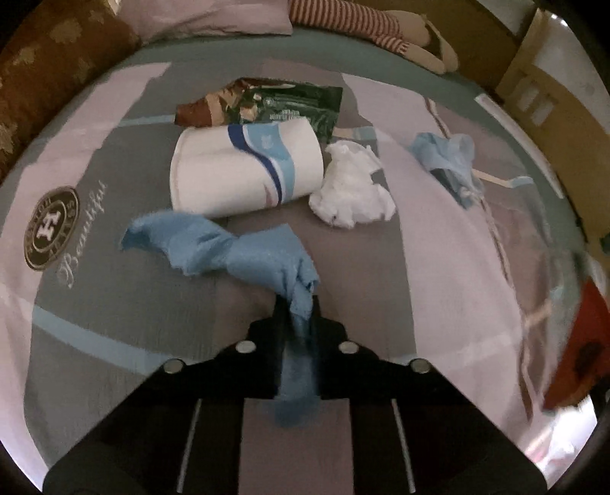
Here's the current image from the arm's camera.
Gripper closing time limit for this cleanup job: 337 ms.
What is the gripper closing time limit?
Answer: 337 ms
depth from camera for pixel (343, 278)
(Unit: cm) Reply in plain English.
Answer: 14.0 centimetres or so.
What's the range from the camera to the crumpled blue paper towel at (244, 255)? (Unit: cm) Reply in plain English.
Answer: Somewhere near 10.8 centimetres.
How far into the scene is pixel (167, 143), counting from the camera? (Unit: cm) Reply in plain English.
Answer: The depth is 16.7 centimetres.
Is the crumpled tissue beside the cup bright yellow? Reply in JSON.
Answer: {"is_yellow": false, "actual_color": "white"}
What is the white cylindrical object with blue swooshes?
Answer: It looks like a paper cup lying on its side.
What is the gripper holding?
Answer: The gripper is holding a crumpled blue piece of cloth or paper.
